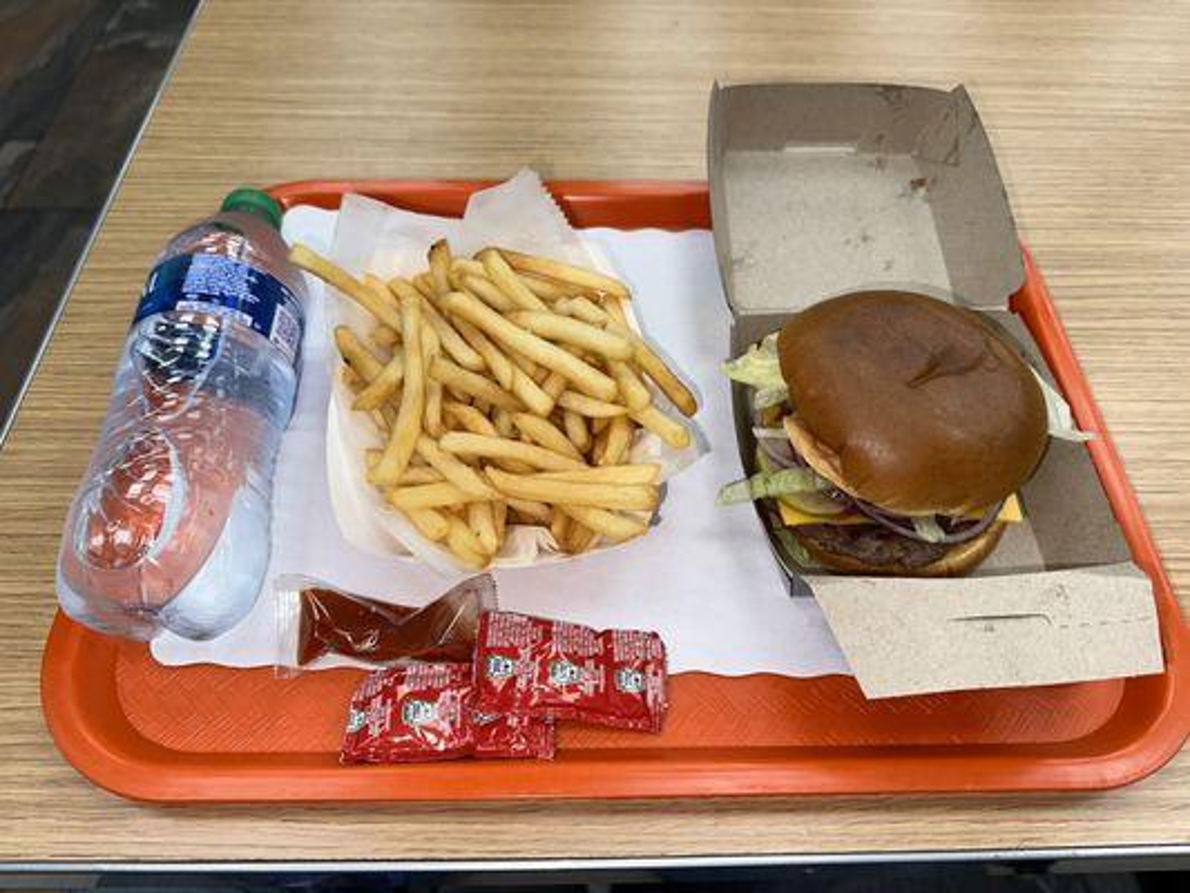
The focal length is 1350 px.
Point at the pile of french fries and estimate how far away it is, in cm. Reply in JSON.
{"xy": [505, 398], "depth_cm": 52.4}
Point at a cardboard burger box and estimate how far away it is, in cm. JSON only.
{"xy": [954, 248], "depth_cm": 59.1}
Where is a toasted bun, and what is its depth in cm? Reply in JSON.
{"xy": [912, 402], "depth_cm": 47.0}
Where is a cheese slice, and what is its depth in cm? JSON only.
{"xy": [856, 519], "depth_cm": 49.7}
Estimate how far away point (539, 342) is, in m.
0.516
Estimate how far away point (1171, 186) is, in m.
0.650
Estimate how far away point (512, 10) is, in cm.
74.1
